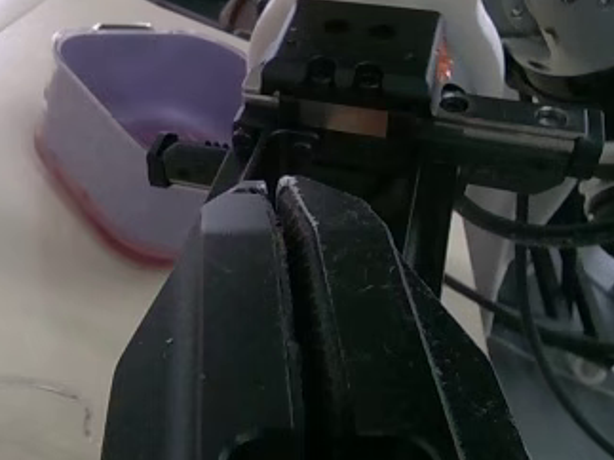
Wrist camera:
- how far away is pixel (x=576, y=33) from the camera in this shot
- Estimated at 9.3 in.
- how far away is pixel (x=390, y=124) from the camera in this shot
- Estimated at 6.1 in.
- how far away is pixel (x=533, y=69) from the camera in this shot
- Estimated at 10.1 in.
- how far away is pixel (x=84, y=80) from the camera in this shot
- Estimated at 17.5 in.
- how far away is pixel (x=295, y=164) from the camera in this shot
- Estimated at 6.3 in.
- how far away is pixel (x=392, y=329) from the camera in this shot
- Estimated at 2.6 in.
